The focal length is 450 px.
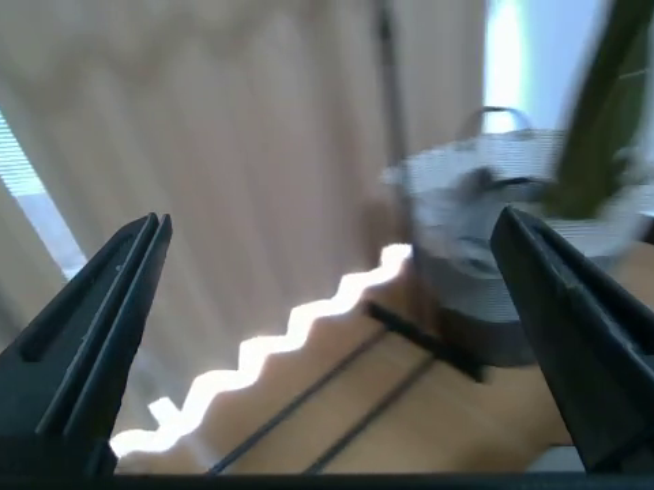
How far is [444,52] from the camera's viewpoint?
4.214 feet

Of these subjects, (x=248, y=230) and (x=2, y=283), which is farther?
(x=248, y=230)

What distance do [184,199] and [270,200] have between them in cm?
21.9

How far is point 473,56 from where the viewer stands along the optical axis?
1370 millimetres

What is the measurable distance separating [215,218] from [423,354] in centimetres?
61.3

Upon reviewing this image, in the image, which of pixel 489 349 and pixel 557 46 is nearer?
pixel 489 349

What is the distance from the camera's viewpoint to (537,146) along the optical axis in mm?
1067

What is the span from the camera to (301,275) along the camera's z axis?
121.4 cm

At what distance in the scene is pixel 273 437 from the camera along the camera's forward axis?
1.03m

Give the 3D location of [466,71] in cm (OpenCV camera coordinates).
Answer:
(41.7, -52.5, 137.4)

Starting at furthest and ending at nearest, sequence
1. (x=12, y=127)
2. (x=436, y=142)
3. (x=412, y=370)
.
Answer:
(x=436, y=142) > (x=412, y=370) > (x=12, y=127)

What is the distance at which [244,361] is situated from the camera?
1.19 m

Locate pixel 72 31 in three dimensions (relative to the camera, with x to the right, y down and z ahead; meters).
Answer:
(-0.398, -0.334, 0.668)

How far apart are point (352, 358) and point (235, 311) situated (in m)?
0.33

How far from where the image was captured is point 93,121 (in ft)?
2.47

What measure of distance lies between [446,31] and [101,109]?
953 millimetres

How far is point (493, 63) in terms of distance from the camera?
1.44 m

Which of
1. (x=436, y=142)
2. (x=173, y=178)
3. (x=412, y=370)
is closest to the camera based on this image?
(x=173, y=178)

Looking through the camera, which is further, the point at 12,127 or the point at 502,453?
the point at 502,453

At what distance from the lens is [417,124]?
131.4 centimetres

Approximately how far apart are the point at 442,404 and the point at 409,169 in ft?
1.80

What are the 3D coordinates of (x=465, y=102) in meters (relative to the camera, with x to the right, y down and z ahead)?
(0.427, -0.446, 1.425)

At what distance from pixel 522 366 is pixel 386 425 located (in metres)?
0.35
